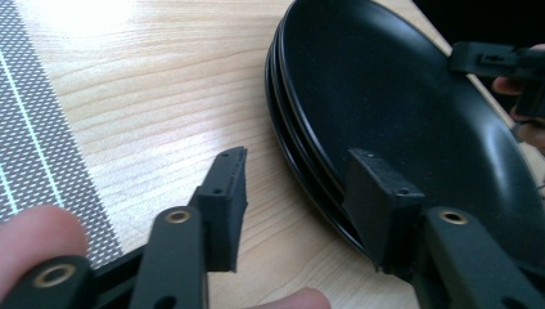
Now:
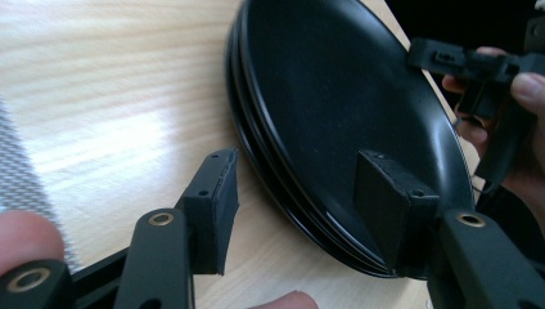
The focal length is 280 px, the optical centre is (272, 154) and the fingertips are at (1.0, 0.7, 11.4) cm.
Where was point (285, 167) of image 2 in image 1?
[331, 178]
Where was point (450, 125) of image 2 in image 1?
[507, 130]
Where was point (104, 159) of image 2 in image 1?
[156, 181]
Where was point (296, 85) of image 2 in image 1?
[335, 101]
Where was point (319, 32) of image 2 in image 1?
[354, 48]
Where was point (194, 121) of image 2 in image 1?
[238, 142]
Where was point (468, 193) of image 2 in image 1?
[535, 203]
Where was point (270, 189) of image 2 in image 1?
[316, 203]
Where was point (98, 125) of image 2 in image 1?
[151, 150]
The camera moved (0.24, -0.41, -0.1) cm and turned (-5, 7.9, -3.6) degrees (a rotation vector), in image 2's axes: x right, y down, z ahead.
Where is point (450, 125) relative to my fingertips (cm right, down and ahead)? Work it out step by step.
Same point in image 1: (507, 130)
Lens distortion: small
Corrected for the turn = (507, 130) rotated by (5, -7.9, 3.6) degrees = (451, 121)
Parallax in y = 121 - 125 = -4 px, too small to triangulate
Depth ≈ 25.1 cm
Right of the camera = (x - centre x) · depth / focal length = (450 - 272) · 25.1 / 280 = 16.0 cm
Down from the camera = (y - centre y) · depth / focal length = (125 - 154) · 25.1 / 280 = -2.6 cm
From the fingertips = (right, down, depth) - fingertips = (16.0, -2.6, 25.1) - (1.0, 0.7, 11.4) = (15.0, -3.3, 13.7) cm
Would closing now pinch that exact spot? no
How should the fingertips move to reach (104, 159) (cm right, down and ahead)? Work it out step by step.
Same point in image 1: (156, 181)
Lens distortion: small, but the point shifts too little to triangulate reliably
Depth ≈ 11.9 cm
Right of the camera = (x - centre x) · depth / focal length = (104 - 272) · 11.9 / 280 = -7.1 cm
Down from the camera = (y - centre y) · depth / focal length = (159 - 154) · 11.9 / 280 = 0.2 cm
From the fingertips = (right, down, depth) - fingertips = (-7.1, 0.2, 11.9) - (1.0, 0.7, 11.4) = (-8.1, -0.5, 0.5) cm
Would closing now pinch that exact spot? no
